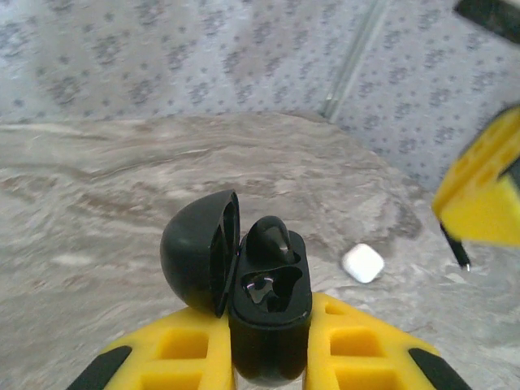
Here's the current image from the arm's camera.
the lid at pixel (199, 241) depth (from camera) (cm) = 7
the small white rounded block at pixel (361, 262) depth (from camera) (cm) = 40
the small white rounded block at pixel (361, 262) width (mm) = 44
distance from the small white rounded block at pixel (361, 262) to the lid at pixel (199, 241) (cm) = 37
